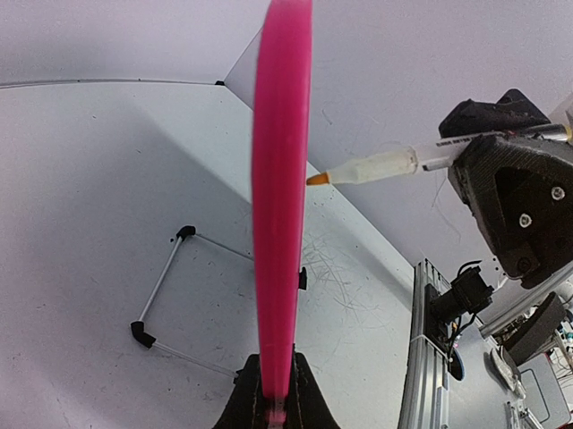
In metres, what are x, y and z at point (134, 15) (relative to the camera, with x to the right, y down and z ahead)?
(-0.254, -0.342, 0.423)

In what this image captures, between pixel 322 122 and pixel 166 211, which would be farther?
pixel 322 122

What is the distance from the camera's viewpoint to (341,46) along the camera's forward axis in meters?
0.676

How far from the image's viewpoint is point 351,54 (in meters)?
0.674

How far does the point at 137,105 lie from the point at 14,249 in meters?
0.346

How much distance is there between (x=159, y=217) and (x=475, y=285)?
1.828ft

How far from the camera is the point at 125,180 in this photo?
1.113 feet

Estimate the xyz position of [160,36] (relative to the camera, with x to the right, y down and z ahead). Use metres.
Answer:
(-0.236, -0.347, 0.513)

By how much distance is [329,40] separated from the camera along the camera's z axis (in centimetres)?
68.3

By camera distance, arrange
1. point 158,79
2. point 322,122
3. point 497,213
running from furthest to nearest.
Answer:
point 322,122
point 158,79
point 497,213

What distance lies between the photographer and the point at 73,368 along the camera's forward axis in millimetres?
172

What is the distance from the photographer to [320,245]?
0.515 m

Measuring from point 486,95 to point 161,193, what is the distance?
2.328 feet

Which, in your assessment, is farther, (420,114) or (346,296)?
(420,114)

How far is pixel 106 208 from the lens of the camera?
294 mm

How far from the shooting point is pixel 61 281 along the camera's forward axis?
0.692 ft

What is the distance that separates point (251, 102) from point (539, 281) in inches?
31.52

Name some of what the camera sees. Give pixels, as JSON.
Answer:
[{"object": "thin wire stand", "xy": [162, 290]}]
